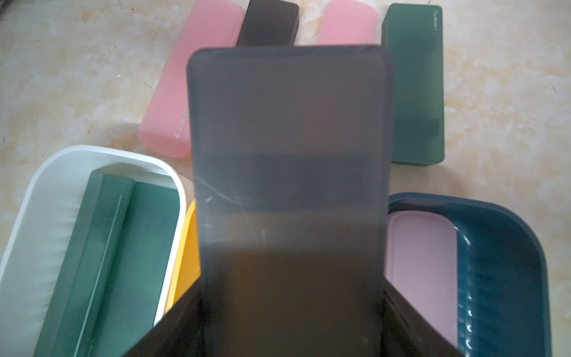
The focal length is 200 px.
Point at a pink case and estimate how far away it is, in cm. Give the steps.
Pixel: (349, 23)
Edge pixels: (321, 22), (378, 22)
Apparent span = 378 − 321 = 57 px
Actual span ≈ 8.6 cm
Depth = focal length × actual span / apparent span = 200 × 8.6 / 57 = 30.2 cm
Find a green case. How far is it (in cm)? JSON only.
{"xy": [64, 339], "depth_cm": 19.5}
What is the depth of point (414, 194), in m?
0.193
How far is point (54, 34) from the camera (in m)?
0.307
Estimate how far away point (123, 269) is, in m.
0.221
